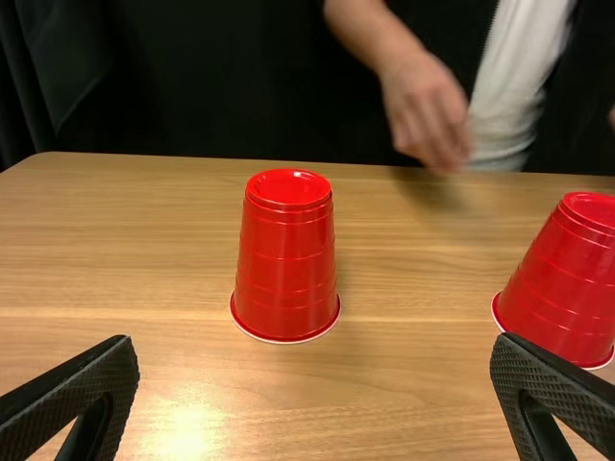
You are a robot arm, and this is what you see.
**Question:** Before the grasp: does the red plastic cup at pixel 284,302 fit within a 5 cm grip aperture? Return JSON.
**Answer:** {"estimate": false}

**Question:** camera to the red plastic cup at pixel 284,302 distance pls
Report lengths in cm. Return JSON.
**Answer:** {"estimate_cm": 27.6}

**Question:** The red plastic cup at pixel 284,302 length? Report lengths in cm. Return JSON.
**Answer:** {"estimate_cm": 13.4}

